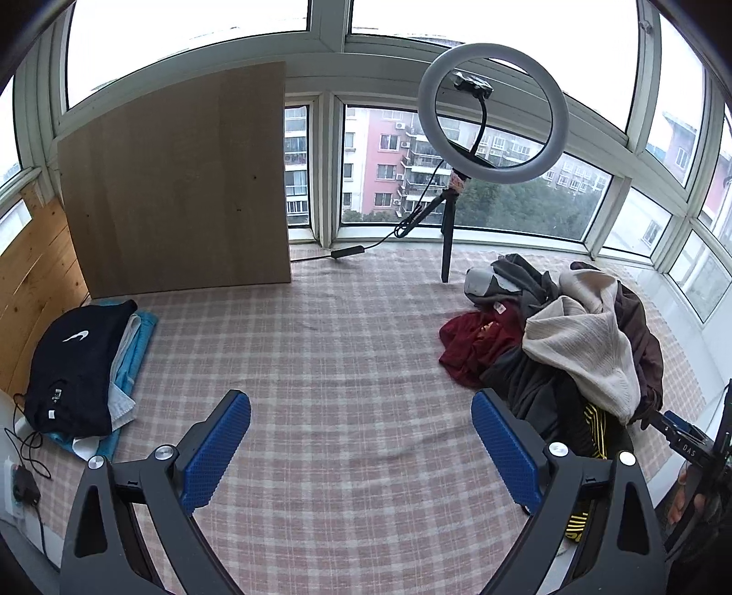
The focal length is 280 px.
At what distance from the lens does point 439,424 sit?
345 millimetres

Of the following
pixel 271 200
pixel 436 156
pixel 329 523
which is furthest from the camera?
pixel 436 156

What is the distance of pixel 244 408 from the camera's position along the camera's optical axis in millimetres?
107

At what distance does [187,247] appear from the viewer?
440mm

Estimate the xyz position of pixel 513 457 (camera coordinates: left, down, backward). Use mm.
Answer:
(-49, 48, -73)

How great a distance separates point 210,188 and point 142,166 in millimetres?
152

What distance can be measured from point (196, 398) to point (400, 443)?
0.957ft

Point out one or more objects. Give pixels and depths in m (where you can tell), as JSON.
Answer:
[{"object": "pink plaid sheet", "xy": [343, 343], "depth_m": 0.431}, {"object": "tripod", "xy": [492, 114], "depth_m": 0.390}, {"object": "wooden board", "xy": [182, 192], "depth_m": 0.379}, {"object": "black shirt", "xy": [78, 365]}]

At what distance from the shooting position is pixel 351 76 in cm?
33.6

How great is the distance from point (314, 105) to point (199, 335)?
444mm

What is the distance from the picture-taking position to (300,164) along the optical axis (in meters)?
0.509

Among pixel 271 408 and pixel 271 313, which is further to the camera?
pixel 271 313

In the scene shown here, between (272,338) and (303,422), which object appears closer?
(303,422)

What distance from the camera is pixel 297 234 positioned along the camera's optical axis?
605 mm

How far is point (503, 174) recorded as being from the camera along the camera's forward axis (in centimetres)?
38.5

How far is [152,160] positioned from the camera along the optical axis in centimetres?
33.0

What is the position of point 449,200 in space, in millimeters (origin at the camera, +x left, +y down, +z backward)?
(-160, -201, -476)

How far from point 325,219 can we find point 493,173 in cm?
34.4
